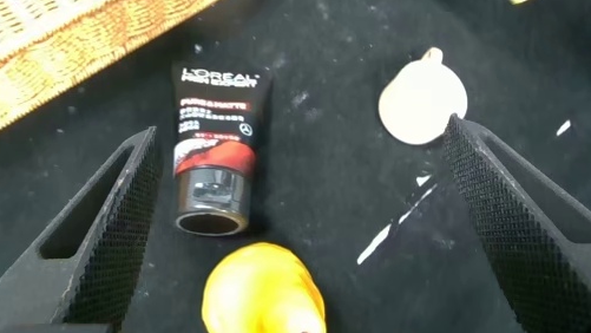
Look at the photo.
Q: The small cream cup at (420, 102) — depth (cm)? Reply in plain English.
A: The small cream cup at (420, 102) lies at roughly 28.1 cm from the camera.
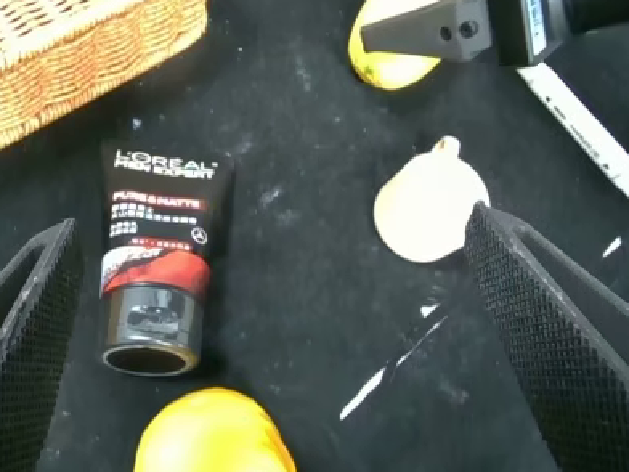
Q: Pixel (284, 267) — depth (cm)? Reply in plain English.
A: Pixel (284, 267) lies at roughly 29.6 cm from the camera.
